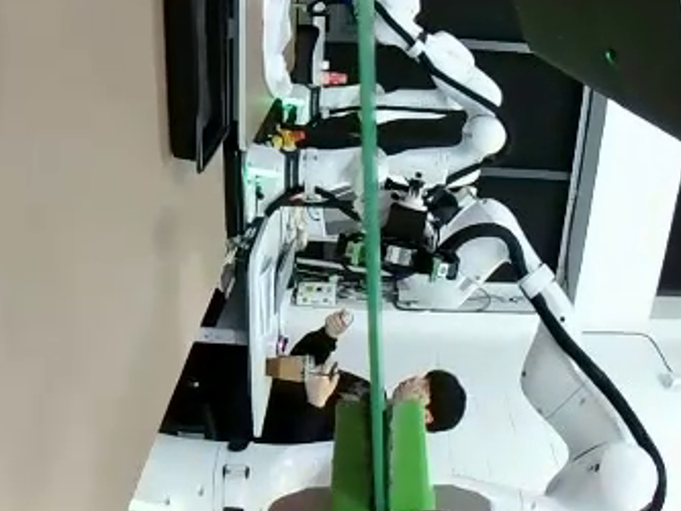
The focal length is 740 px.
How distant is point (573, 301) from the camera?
518.3 centimetres

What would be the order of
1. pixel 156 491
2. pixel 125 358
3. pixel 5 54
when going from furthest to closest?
pixel 156 491 → pixel 125 358 → pixel 5 54

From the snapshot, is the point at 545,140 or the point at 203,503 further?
the point at 545,140

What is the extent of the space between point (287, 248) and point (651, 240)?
332.4 centimetres

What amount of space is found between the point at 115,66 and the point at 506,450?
4036mm

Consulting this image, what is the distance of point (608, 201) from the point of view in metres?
4.83

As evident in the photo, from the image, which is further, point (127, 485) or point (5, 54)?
point (127, 485)

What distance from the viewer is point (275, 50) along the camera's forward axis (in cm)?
224.8

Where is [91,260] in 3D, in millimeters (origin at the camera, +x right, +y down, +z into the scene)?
(-167, 4, 478)

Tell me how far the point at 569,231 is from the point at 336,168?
3.62 meters

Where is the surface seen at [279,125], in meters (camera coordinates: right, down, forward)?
(-0.203, -0.424, 2.398)

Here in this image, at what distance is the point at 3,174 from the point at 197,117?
1.068 feet

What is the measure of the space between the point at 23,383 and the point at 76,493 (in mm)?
115

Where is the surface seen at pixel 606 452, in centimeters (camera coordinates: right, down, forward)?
(34.3, 25.9, 90.0)

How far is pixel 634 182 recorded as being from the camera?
475.9 cm

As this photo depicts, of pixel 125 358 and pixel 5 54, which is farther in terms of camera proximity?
pixel 125 358

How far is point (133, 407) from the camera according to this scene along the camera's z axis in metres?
0.58

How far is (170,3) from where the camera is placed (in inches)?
24.03

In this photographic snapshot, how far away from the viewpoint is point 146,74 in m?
0.58

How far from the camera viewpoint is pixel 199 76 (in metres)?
0.64

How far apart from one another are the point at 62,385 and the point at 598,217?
4876 millimetres

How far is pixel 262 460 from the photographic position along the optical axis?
0.92 meters

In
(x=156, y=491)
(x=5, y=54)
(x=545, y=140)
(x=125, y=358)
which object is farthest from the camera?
(x=545, y=140)
